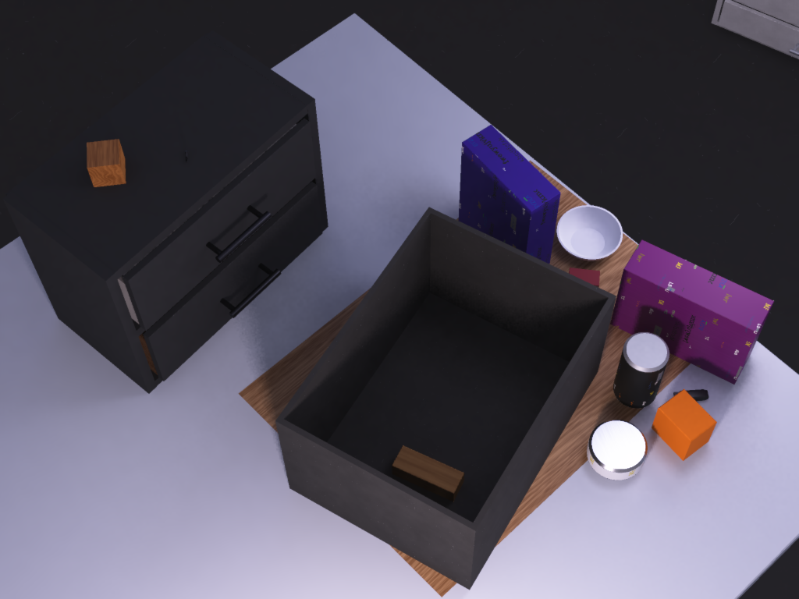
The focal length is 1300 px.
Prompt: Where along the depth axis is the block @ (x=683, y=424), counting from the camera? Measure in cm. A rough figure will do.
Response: 186 centimetres

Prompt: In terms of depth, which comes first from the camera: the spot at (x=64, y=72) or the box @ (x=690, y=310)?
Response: the box @ (x=690, y=310)

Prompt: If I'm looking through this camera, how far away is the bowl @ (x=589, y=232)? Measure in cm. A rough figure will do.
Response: 211 centimetres

